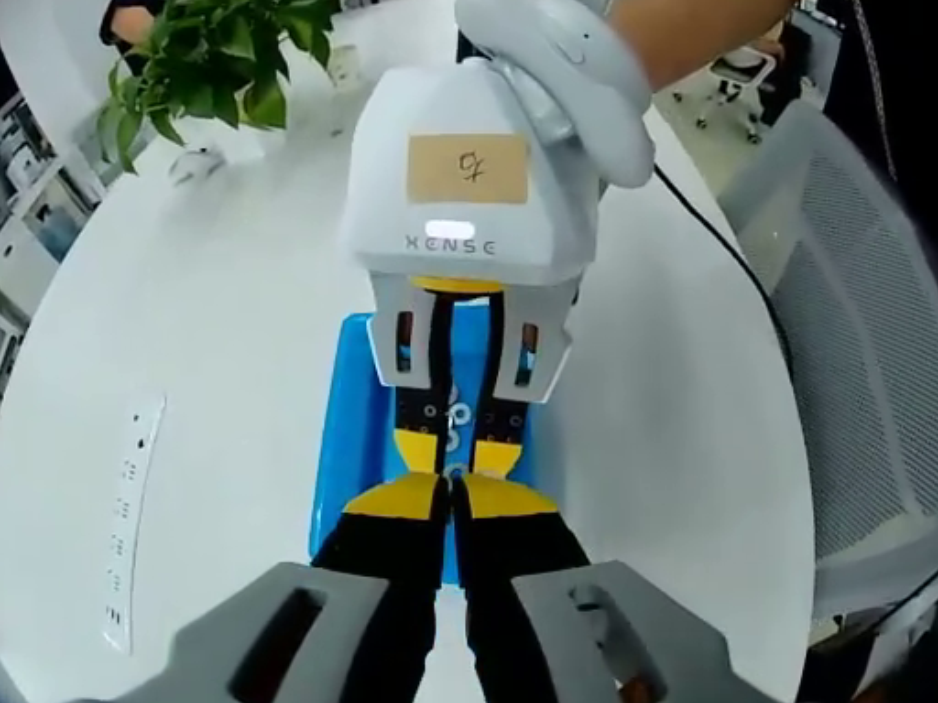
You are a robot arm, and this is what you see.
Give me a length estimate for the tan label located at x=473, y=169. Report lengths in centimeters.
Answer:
2.5 cm
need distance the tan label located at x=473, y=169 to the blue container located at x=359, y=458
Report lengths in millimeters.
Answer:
225 mm
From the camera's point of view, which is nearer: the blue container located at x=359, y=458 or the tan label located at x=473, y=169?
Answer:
the tan label
